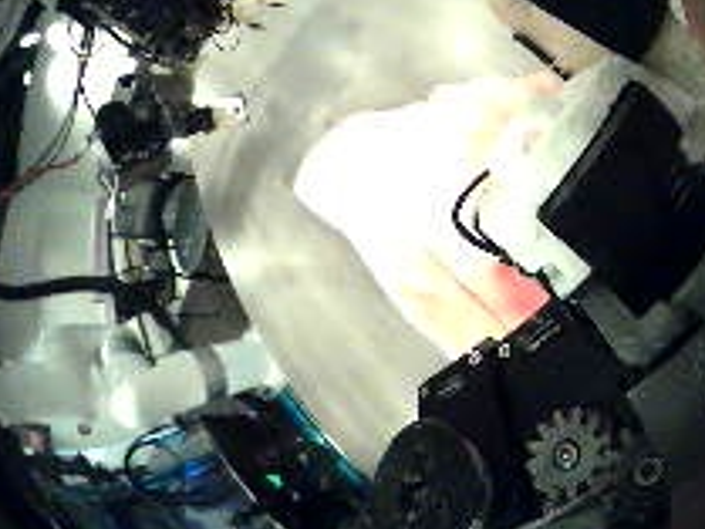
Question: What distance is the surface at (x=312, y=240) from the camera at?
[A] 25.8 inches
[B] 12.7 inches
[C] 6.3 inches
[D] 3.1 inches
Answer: B

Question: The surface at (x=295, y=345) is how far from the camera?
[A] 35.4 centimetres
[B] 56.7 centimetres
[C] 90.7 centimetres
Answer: A

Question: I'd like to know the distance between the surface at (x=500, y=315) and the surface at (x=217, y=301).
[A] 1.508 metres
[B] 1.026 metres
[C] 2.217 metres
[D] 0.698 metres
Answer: C

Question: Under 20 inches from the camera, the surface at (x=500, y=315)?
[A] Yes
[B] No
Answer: A

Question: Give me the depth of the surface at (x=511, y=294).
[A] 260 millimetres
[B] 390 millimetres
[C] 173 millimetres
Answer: C

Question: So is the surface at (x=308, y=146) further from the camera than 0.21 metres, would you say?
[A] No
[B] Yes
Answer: B

